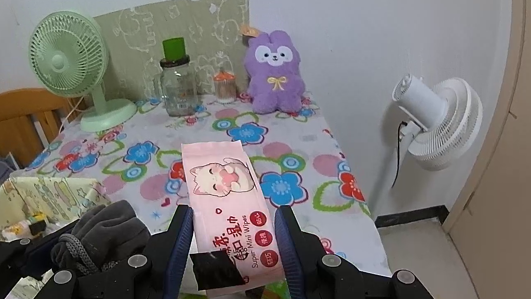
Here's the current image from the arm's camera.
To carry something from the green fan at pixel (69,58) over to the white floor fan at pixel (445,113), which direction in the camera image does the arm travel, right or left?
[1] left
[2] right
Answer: 2
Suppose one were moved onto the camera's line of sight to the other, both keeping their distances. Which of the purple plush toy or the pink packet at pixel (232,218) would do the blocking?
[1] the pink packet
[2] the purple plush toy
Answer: 1
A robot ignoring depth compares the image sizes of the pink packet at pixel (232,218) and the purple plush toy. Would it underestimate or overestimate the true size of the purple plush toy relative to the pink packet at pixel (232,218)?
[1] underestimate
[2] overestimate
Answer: 1
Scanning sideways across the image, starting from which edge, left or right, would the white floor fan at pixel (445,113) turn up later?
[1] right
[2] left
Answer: 2
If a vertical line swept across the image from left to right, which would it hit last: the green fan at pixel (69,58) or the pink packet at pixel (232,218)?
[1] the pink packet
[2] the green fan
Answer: 1
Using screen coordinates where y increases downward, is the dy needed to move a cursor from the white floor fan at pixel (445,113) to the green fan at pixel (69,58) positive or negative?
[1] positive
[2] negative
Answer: 2
